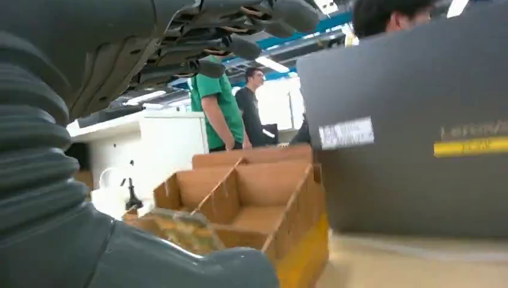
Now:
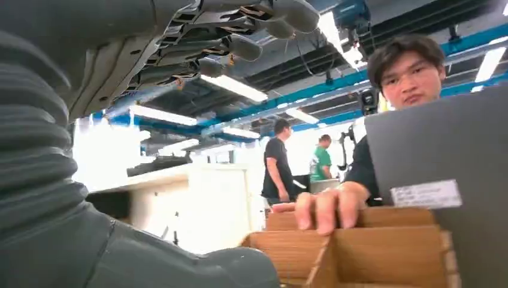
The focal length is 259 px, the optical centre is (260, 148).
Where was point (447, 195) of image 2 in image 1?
[363, 131]
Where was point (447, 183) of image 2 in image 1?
[364, 120]
